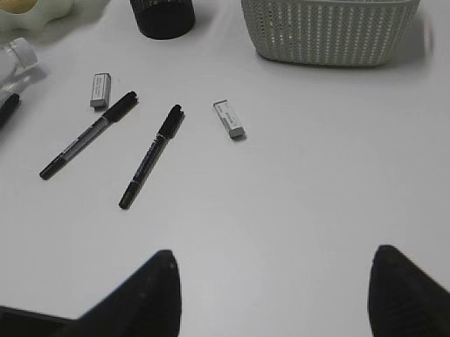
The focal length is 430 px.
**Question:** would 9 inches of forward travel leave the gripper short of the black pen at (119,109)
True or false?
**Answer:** true

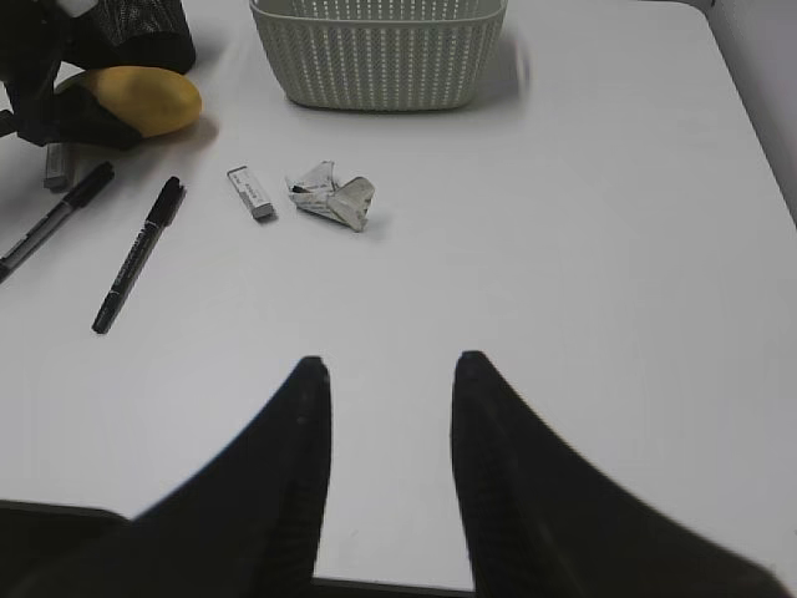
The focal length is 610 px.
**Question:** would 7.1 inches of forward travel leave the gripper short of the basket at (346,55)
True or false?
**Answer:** true

